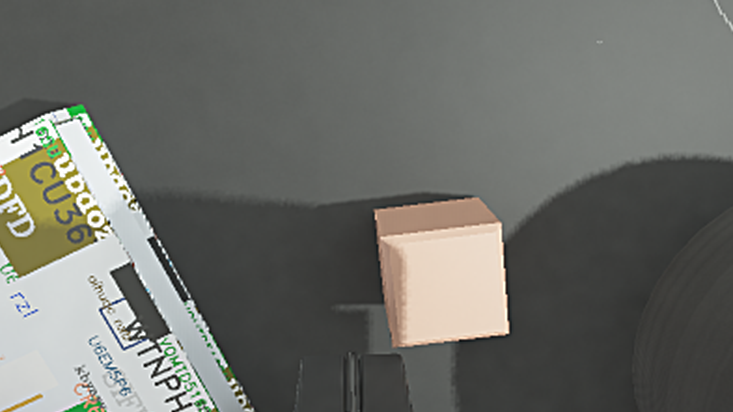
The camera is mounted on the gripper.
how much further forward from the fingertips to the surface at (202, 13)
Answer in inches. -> 0.6
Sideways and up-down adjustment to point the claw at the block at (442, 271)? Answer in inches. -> right: 0.7 / up: 1.0
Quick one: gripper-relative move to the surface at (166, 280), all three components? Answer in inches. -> left: 1.7 / up: 0.7 / forward: 0.5
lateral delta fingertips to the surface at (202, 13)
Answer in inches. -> left: 1.3
